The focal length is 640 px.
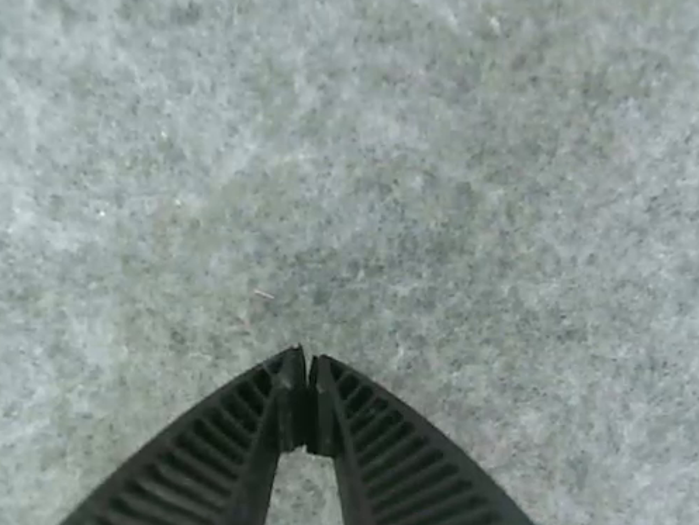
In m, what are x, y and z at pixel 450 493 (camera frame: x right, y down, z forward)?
(0.015, 0.033, 0.092)

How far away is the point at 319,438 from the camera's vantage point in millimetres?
117

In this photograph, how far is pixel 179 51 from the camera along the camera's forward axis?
0.127m

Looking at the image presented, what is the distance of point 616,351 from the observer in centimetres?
14.8

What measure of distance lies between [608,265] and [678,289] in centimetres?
1.9

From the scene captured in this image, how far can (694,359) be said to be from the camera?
0.151m

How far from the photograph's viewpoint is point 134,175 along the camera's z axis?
127 mm

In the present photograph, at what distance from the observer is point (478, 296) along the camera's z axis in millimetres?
141

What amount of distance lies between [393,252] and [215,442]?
0.056 meters

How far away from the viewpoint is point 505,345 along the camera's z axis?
143mm

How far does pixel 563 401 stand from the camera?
0.481ft

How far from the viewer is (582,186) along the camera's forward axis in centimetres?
14.3

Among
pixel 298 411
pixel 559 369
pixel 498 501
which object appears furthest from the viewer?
pixel 559 369

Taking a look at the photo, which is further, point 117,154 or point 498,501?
point 117,154

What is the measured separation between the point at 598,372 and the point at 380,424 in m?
0.065

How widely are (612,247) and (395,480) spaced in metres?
0.081

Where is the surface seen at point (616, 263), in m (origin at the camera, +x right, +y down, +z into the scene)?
(0.060, 0.000, 0.146)

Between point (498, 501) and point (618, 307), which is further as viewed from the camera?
point (618, 307)

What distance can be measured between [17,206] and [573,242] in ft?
0.382

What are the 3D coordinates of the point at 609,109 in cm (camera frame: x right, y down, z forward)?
(5.7, -3.4, 14.3)

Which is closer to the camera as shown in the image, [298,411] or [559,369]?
[298,411]

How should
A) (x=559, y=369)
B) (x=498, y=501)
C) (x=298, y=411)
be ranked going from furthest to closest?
(x=559, y=369), (x=298, y=411), (x=498, y=501)

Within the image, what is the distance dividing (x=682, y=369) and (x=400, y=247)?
2.90 inches
